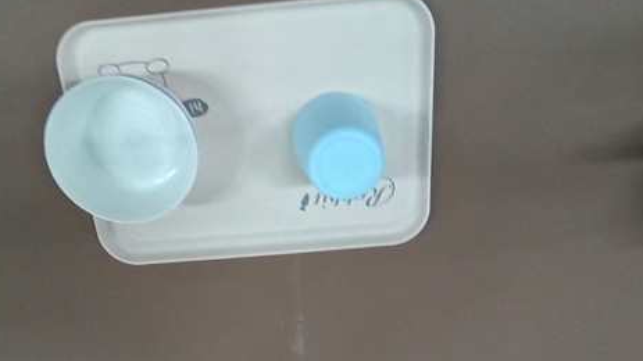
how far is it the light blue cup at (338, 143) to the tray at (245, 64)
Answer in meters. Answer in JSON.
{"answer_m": 0.118}
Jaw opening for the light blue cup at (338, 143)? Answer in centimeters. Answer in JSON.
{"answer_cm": 6.3}
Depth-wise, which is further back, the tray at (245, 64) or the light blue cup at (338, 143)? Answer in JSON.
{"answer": "tray"}
